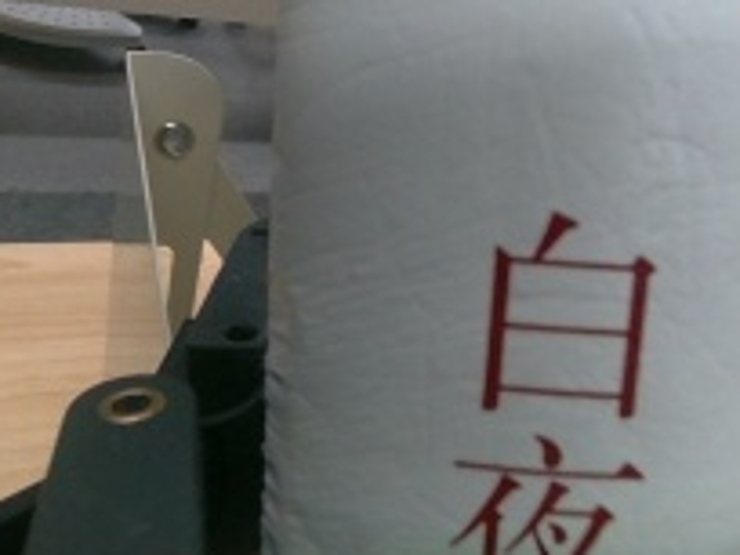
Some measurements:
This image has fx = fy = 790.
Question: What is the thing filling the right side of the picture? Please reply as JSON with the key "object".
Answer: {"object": "a pale, slightly wrinkled surface with red Chinese characters, possibly a book cover"}

Question: Tell me the distance from the viewpoint to the white book @ (x=574, y=208). Report lengths in millimeters.
Answer: ~57 mm

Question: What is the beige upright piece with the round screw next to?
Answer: It is next to the left edge of the pale object with red writing.

Question: Measured from the camera, is the spot at (x=357, y=295) farther than the spot at (x=103, y=310)?
Answer: No

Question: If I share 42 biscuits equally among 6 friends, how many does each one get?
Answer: Each friend gets 7 biscuits.

Question: I'm wondering how far the spot at (x=67, y=375) is from the spot at (x=103, y=310). Report lengths in millimeters.
Answer: ~42 mm

Question: How much is the distance from the spot at (x=357, y=295) to the white book @ (x=574, y=208)? Report lengths in millimeters.
Answer: ~18 mm

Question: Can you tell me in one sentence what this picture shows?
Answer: A close-up of a pale, slightly wrinkled surface with dark red Chinese characters, beside dark gripper parts and a beige metal-looking piece, with a light wooden surface behind.

